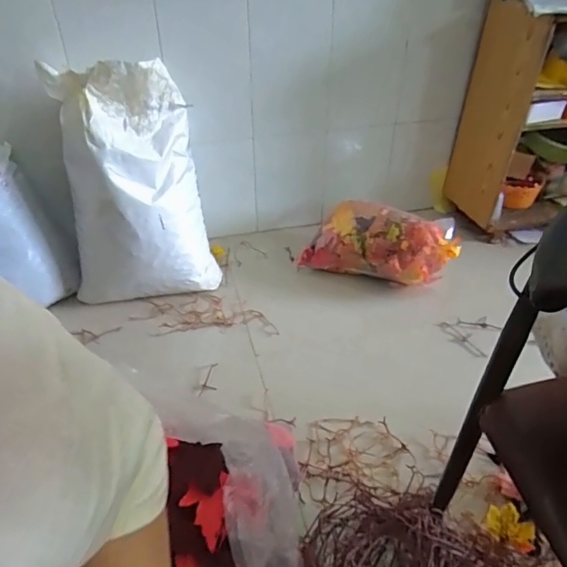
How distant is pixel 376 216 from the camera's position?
58.43 inches

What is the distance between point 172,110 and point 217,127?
66.8cm

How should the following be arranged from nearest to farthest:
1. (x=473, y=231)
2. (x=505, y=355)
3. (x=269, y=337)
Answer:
(x=505, y=355) < (x=269, y=337) < (x=473, y=231)

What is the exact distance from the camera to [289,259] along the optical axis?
169.0cm

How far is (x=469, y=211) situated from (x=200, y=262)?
0.996 meters

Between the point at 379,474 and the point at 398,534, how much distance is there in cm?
17.1

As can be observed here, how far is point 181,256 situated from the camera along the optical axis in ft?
4.648

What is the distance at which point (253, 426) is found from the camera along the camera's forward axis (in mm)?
678

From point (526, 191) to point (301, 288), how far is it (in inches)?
37.47

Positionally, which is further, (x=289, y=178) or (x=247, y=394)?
(x=289, y=178)

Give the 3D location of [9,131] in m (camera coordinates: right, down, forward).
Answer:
(-0.764, -0.423, 1.338)

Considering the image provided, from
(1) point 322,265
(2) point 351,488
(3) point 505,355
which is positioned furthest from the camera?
(1) point 322,265

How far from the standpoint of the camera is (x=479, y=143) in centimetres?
165.1

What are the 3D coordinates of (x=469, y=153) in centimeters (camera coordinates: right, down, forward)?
(66.8, -46.6, 172.1)

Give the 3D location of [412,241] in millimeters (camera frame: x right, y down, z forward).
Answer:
(384, -126, 1433)

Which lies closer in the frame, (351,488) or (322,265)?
(351,488)

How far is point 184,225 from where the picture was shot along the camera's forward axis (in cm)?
140.0

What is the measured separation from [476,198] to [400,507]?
3.808ft

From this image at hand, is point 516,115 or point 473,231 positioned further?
point 473,231

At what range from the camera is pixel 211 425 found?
68.1 cm

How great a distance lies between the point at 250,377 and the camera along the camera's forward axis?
4.103 ft

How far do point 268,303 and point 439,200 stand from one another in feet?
2.956

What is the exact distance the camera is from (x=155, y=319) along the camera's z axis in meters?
1.435
